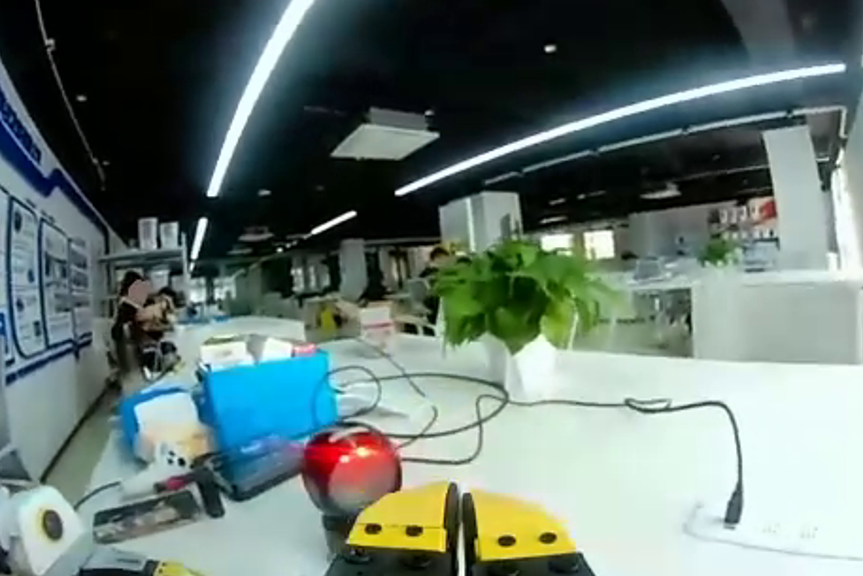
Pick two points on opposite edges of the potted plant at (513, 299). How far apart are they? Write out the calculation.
Physical span ≈ 25.7 cm
Edges: (463, 257), (567, 345)
Apparent span = sqrt((567 - 463)^2 + (345 - 257)^2) = 136 px
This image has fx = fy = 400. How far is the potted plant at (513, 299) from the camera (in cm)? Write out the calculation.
Depth = focal length * physical span / apparent span = 400 * 25.7 / 136 = 75.6 cm
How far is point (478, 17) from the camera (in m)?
2.319
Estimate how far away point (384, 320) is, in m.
1.305
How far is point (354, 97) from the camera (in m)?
3.258
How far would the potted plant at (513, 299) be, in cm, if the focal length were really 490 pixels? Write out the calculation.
Depth = focal length * physical span / apparent span = 490 * 25.7 / 136 = 92.6 cm
